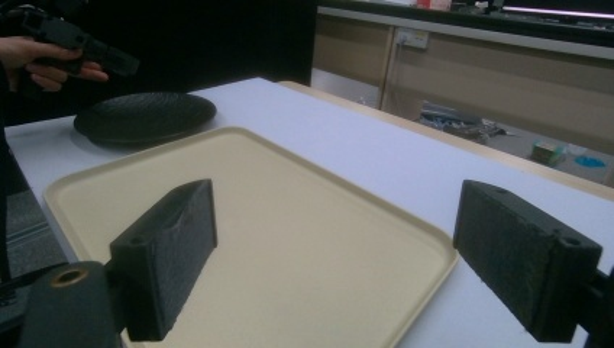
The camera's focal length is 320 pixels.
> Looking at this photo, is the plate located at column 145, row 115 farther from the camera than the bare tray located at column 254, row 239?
yes
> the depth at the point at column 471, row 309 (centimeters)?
approximately 25.8 centimeters
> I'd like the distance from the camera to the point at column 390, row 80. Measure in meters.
approximately 1.435 meters
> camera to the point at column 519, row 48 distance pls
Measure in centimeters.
approximately 110.9 centimeters
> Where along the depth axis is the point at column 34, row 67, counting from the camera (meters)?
approximately 0.416 meters
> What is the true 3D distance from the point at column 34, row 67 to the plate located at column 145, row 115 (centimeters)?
approximately 15.3 centimeters
